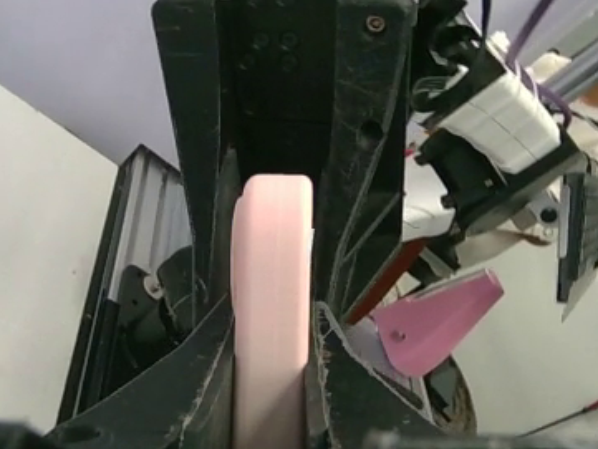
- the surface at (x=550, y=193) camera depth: 87.4 cm
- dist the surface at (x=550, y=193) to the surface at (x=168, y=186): 50.7 cm
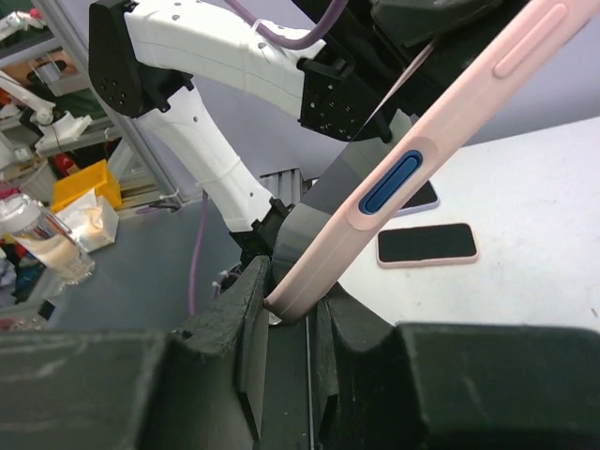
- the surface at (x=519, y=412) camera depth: 3.0 cm
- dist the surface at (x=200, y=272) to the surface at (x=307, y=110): 46.2 cm
